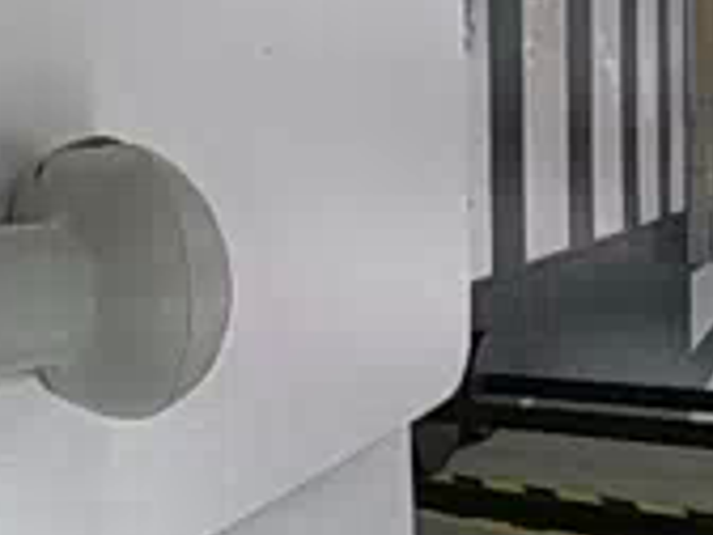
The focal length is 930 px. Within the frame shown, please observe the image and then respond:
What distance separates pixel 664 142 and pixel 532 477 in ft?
11.547

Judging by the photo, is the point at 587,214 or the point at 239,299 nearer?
the point at 239,299

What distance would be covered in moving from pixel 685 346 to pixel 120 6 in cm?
633.8

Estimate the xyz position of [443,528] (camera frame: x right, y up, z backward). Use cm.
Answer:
(21.9, -66.5, -240.0)

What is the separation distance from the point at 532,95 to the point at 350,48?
282.1cm

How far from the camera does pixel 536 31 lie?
3182 mm

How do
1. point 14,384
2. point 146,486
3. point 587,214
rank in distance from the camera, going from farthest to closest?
1. point 587,214
2. point 146,486
3. point 14,384

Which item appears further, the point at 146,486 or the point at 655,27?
the point at 655,27

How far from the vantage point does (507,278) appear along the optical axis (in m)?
2.955

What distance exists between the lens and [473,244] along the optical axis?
105.91 inches

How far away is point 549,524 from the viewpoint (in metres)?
1.429

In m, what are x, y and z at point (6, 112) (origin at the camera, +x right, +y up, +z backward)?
(-0.098, 0.044, -0.252)

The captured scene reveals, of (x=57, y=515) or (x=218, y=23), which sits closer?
(x=57, y=515)

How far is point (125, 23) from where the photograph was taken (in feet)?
0.956

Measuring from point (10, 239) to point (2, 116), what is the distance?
0.170 ft

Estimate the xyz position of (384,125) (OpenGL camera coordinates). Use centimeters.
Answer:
(1.3, 7.1, -45.7)

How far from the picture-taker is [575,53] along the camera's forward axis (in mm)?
3596

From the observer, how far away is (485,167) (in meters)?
2.765

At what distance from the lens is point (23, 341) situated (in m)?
0.214

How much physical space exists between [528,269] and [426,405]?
8.866 ft

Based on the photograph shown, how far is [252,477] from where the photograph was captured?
14.54 inches

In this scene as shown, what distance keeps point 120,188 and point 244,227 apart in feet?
0.400

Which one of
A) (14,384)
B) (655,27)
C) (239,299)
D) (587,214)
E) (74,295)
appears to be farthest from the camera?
(655,27)
